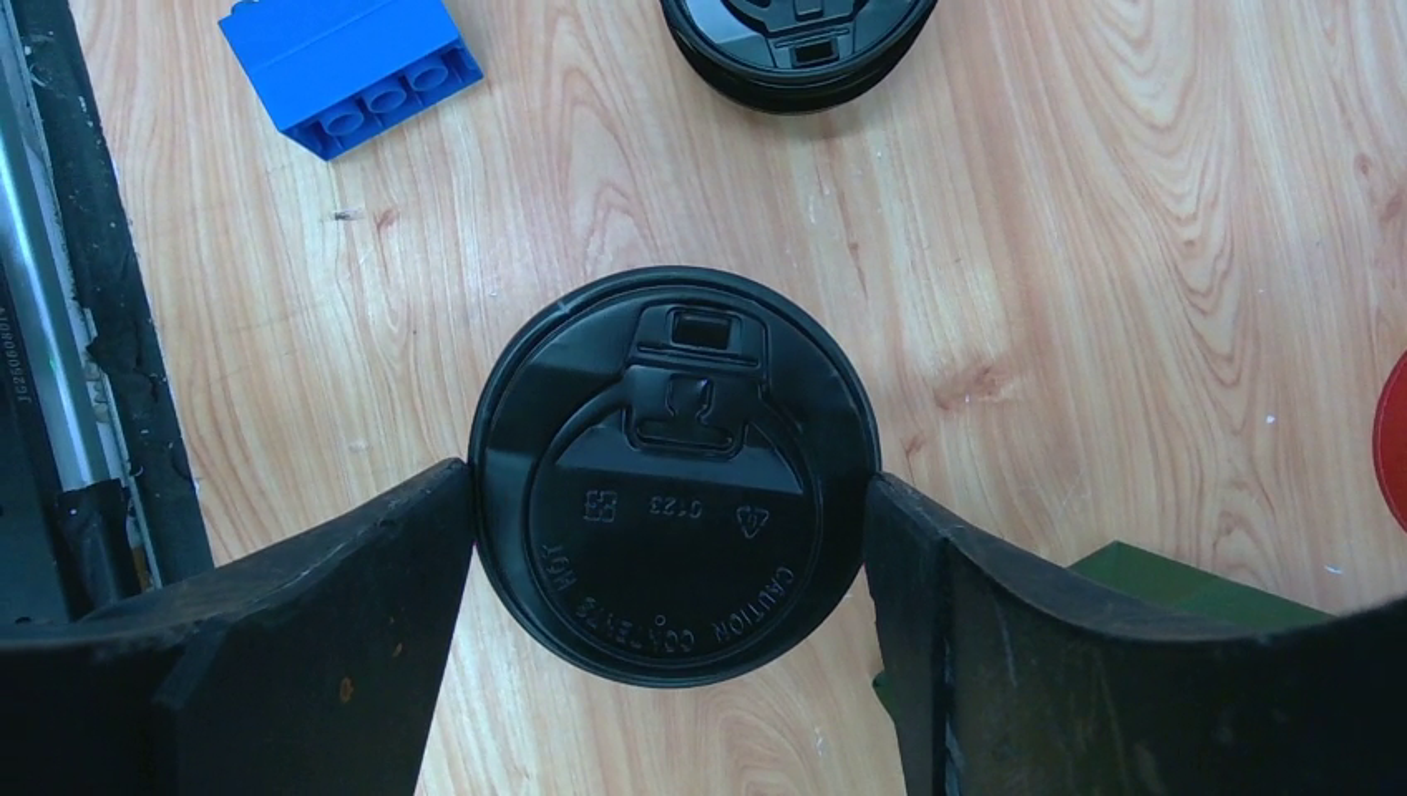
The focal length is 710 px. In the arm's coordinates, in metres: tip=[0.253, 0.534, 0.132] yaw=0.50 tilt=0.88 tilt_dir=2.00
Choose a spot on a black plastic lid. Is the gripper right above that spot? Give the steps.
Black plastic lid: pixel (676, 443)
Where the gripper would land: (668, 479)
Gap right in the picture ≈ 0.001 m
Gap up in the picture ≈ 0.008 m
Picture right, in the arm's axes = (cos(yaw), sin(yaw)) = (cos(0.50), sin(0.50)) = (0.878, 0.479)
Picture up, in the arm's axes = (-sin(yaw), cos(yaw)) = (-0.479, 0.878)
Move = gap right · picture right + gap up · picture up = 0.001 · (0.878, 0.479) + 0.008 · (-0.479, 0.878) = (-0.003, 0.008) m
New position = tip + move = (0.253, 0.534) + (-0.003, 0.008) = (0.250, 0.542) m
Length of the move = √((-0.003)² + 0.008²) = 0.009 m
Lined up (within 0.02 m)? 0.009 < 0.02, so yes
